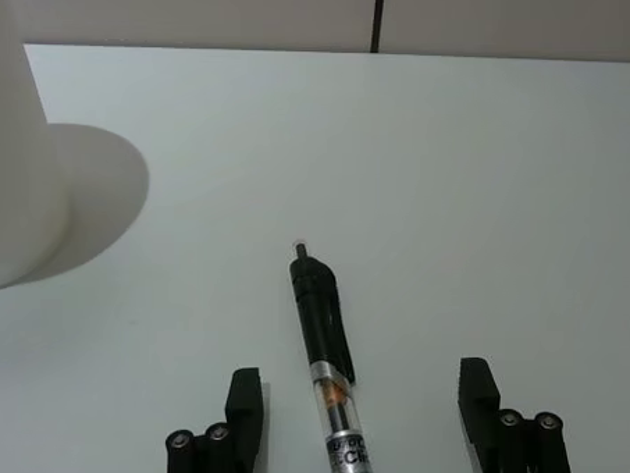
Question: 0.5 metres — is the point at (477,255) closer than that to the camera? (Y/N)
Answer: Y

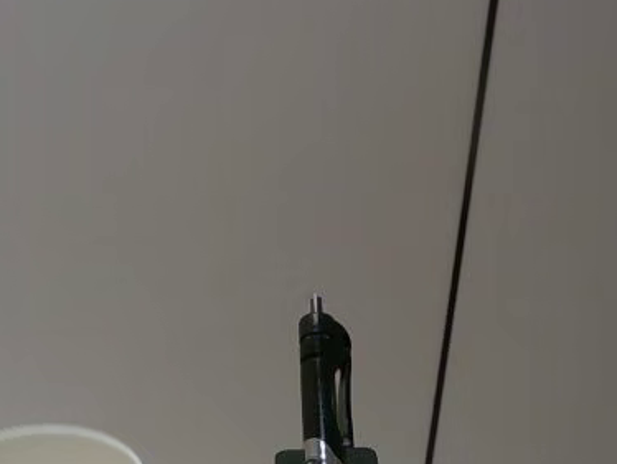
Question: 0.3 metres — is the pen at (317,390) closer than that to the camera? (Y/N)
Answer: Y

